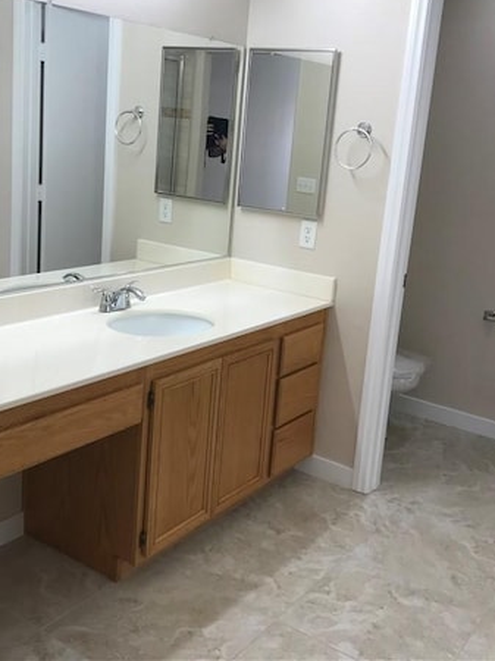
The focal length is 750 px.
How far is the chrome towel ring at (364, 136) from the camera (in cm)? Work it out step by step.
Endpoints: (358, 122), (358, 170)
Physical size ≈ 18.7 cm
Size in pixels = 170 - 122 = 48 px
Distance = focal length × physical size / size in pixels = 750 × 18.7 / 48 = 292.2 cm
